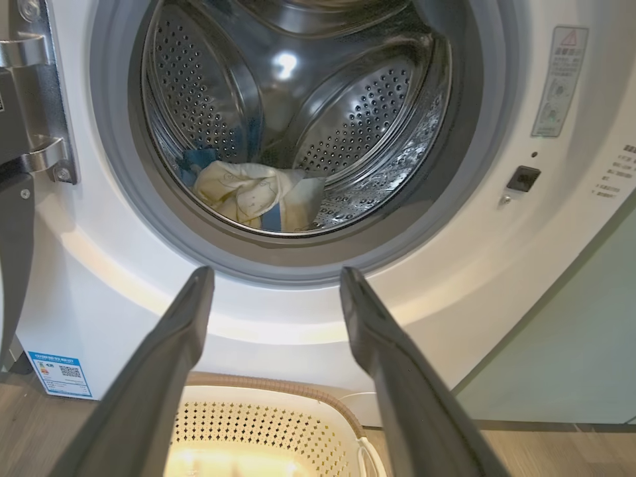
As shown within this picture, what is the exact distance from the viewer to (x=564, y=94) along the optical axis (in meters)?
0.251

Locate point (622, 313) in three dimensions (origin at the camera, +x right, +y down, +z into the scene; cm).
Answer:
(35.0, 8.6, 40.2)

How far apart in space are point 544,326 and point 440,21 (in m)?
0.351

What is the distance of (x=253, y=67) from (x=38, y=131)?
39.7cm

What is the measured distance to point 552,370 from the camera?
1.541ft

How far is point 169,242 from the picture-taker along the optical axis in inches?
11.96

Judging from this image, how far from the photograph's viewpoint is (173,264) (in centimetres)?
31.9

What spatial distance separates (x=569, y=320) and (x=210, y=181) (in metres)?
0.514

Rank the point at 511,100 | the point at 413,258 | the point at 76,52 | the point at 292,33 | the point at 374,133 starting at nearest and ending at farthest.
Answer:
the point at 76,52 → the point at 511,100 → the point at 413,258 → the point at 292,33 → the point at 374,133

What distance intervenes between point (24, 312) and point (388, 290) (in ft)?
1.359

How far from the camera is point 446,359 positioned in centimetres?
42.8

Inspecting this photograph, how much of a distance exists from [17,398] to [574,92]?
789 millimetres

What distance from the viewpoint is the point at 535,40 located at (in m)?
0.227

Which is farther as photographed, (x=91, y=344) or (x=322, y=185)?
(x=322, y=185)

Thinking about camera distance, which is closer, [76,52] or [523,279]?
[76,52]

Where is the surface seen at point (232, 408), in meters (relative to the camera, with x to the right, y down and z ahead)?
(-0.119, 0.237, 0.443)

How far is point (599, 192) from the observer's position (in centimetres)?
28.9

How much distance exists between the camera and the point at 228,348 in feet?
1.283

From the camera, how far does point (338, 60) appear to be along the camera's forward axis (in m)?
0.544

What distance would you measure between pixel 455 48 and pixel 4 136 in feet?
1.063

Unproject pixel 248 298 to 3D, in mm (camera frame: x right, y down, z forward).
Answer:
(-79, 68, 360)

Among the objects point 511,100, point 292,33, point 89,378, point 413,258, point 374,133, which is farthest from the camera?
point 374,133

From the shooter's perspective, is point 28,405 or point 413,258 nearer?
point 413,258
